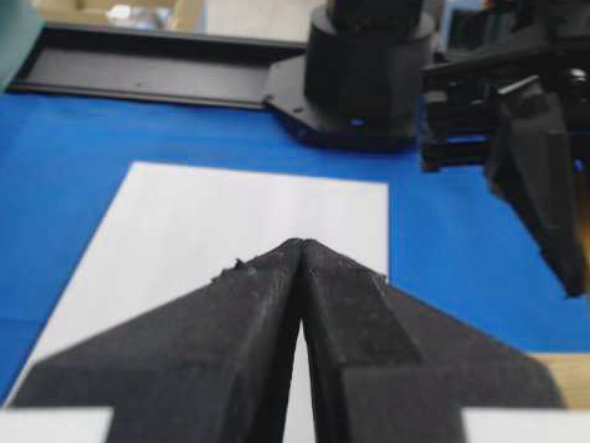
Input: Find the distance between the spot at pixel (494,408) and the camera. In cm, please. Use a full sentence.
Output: The spot at pixel (494,408) appears at a camera distance of 7.7 centimetres.
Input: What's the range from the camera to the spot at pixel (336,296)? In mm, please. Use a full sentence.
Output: The distance from the camera to the spot at pixel (336,296) is 120 millimetres.
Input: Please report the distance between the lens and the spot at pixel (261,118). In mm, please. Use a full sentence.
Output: From where the picture was taken, the spot at pixel (261,118) is about 780 millimetres away.
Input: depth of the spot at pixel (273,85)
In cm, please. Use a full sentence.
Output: In camera coordinates, the spot at pixel (273,85) has a depth of 79.9 centimetres.
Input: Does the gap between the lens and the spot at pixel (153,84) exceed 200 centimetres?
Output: no
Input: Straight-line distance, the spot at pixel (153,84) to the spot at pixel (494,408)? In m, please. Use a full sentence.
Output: A string stretched from the spot at pixel (153,84) to the spot at pixel (494,408) would measure 0.795 metres.
